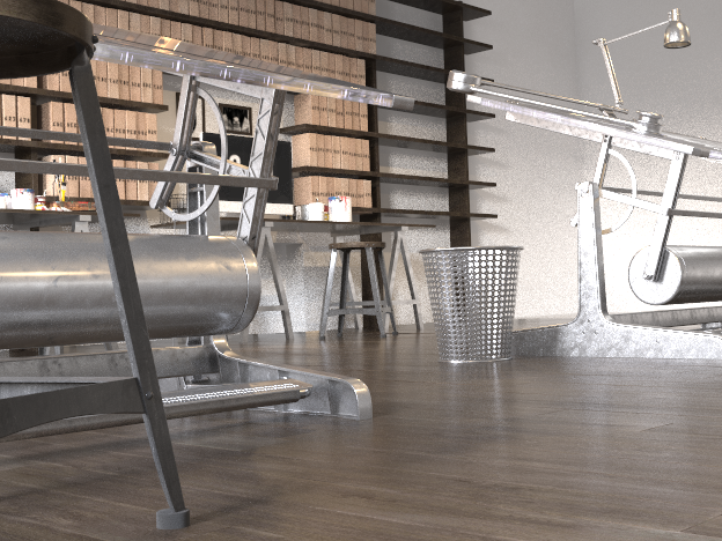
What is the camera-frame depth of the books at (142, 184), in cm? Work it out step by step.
Edges: (142, 161), (143, 201)
True size parallel to the image plane: about 22.2 cm
Size in the image = sqrt((143 - 142)^2 + (201 - 161)^2) = 40 px
Focal length: about 1020 px
Depth = focal length * true size / size in the image = 1020 * 22.2 / 40 = 566.1 cm
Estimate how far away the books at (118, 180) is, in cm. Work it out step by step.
Edges: (119, 159), (120, 199)
True size parallel to the image plane: about 22.2 cm
Size in the image = sqrt((120 - 119)^2 + (199 - 159)^2) = 40 px
Depth = focal length * true size / size in the image = 1020 * 22.2 / 40 = 566.1 cm
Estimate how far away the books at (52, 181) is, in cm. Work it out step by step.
Edges: (54, 154), (54, 197)
True size parallel to the image plane: about 22.2 cm
Size in the image = 197 - 154 = 43 px
Depth = focal length * true size / size in the image = 1020 * 22.2 / 43 = 526.6 cm
